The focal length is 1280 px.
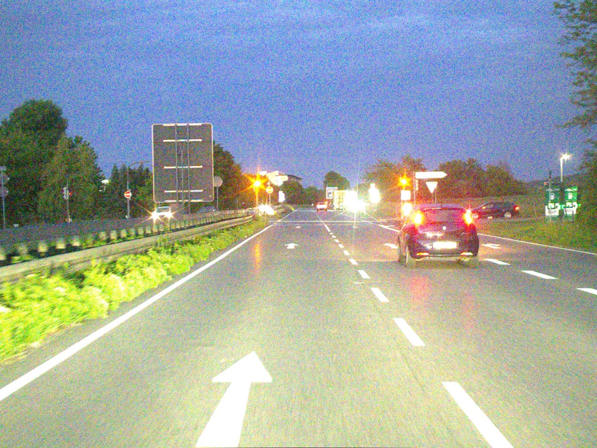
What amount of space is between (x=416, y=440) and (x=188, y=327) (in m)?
7.67

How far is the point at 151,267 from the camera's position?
2272 centimetres

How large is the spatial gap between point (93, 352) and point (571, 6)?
3962 cm

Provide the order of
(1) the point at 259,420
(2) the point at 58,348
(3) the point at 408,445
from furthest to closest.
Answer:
(2) the point at 58,348, (1) the point at 259,420, (3) the point at 408,445

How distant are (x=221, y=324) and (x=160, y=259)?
8700mm

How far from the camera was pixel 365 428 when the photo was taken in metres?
8.86

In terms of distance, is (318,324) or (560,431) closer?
(560,431)

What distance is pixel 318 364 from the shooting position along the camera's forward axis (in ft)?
40.3

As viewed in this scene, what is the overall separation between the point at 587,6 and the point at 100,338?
39335 millimetres

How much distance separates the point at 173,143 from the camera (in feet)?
177

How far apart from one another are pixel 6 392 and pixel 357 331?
19.5 feet

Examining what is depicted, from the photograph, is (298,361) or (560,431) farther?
(298,361)

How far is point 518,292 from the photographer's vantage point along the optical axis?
865 inches

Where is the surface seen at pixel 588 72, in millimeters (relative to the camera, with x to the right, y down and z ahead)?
(11100, -5742, 48848)

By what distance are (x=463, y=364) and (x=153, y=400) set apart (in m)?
3.61

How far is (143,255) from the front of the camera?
25336mm

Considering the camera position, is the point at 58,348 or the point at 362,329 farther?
the point at 362,329

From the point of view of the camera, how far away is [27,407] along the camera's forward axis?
9687 mm

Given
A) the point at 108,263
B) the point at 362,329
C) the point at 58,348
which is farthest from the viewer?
the point at 108,263

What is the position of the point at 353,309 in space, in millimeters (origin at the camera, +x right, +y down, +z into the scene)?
(798, 1230, 18529)

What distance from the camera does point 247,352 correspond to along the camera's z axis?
13247 millimetres

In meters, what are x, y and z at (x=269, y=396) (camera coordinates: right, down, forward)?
(-0.23, 1.36, 10.19)

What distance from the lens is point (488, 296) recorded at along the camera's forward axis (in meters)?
20.9
